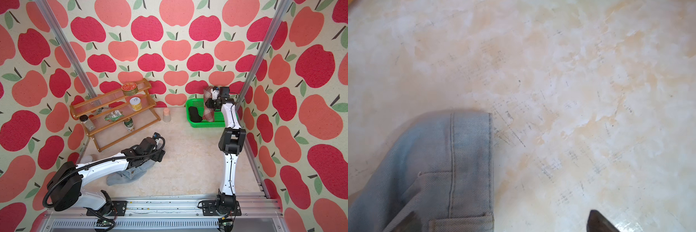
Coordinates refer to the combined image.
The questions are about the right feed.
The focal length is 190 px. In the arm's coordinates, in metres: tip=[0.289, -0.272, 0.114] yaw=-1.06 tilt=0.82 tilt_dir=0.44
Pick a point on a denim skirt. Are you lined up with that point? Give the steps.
Denim skirt: pixel (442, 180)
Going straight down, the gripper lands at: (499, 202)
Error right in the picture ≈ -0.052 m
Error up in the picture ≈ 0.020 m
Picture right, in the arm's axes = (cos(yaw), sin(yaw)) = (cos(-1.06), sin(-1.06)) = (0.489, -0.872)
Picture up, in the arm's axes = (-sin(yaw), cos(yaw)) = (0.872, 0.489)
Move = error right × picture right + error up × picture up = -0.052 × (0.489, -0.872) + 0.020 × (0.872, 0.489) = (-0.008, 0.055) m
New position = tip + move = (0.289, -0.272) + (-0.008, 0.055) = (0.281, -0.217) m
Distance to move = √((-0.008)² + 0.055²) = 0.056 m
Lined up (within 0.02 m)? 0.056 ≥ 0.02, so no
